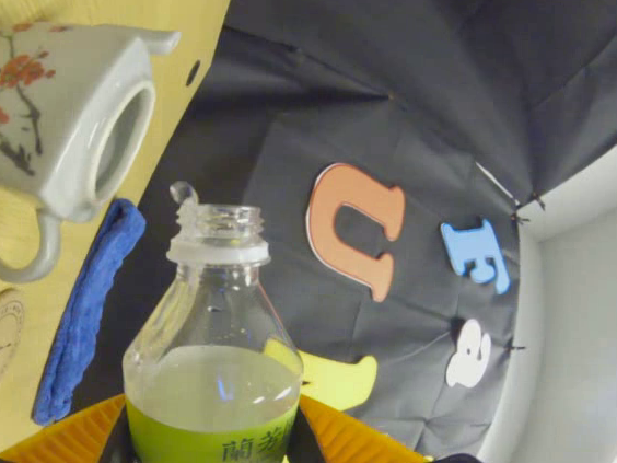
<question>distance camera the surface at (339, 354)
Answer in a sentence.</question>
<answer>Relative to the camera, the surface at (339, 354) sits at a depth of 0.773 metres.</answer>
<question>Which is the closer of the two, the surface at (152, 208) or the surface at (324, 242)? Answer in a sentence.</question>
<answer>When the surface at (152, 208) and the surface at (324, 242) are compared by distance to the camera, the closer is the surface at (152, 208).</answer>
<question>For this photo, is the surface at (480, 160) or the surface at (420, 51) closer to the camera? Answer in a sentence.</question>
<answer>Of the surface at (480, 160) and the surface at (420, 51), the one in front from the camera's view is the surface at (420, 51).</answer>
<question>How far from the camera would you say the surface at (466, 388) is? Answer in a sentence.</question>
<answer>The depth at the surface at (466, 388) is 1.029 metres.</answer>
<question>Depth estimate for the surface at (264, 60), please. Answer in a sentence.</question>
<answer>The depth at the surface at (264, 60) is 0.825 metres.</answer>
